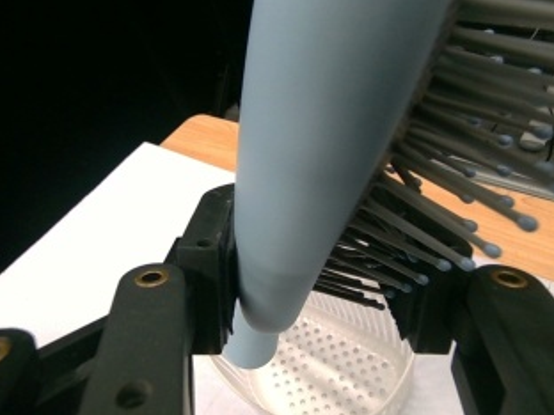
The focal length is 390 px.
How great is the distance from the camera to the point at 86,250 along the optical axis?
0.455 m

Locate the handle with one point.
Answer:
(304, 171)

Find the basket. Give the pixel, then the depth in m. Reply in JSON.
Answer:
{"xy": [345, 366], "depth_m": 0.292}

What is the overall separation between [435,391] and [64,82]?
1078 mm

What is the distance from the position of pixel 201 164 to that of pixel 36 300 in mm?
245

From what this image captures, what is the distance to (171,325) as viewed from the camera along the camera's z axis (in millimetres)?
60

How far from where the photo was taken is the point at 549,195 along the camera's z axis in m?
0.366

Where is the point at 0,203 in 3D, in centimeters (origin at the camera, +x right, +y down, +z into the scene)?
(-68.5, -1.1, 94.9)

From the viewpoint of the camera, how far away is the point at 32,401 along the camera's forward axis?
57 mm

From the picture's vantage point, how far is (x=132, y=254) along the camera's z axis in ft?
1.414

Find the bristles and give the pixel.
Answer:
(469, 171)

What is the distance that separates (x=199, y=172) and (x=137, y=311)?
0.441 m

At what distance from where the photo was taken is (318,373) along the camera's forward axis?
29.4 centimetres

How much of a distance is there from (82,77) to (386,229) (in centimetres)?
114.9

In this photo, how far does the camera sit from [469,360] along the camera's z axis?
7.1 centimetres

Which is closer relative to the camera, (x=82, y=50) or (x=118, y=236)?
(x=118, y=236)

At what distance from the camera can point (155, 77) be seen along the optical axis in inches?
48.55

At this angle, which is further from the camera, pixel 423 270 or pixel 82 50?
pixel 82 50

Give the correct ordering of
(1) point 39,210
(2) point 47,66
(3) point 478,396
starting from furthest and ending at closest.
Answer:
(1) point 39,210 → (2) point 47,66 → (3) point 478,396

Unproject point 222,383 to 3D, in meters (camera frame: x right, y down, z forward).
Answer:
(-0.043, 0.142, 0.309)
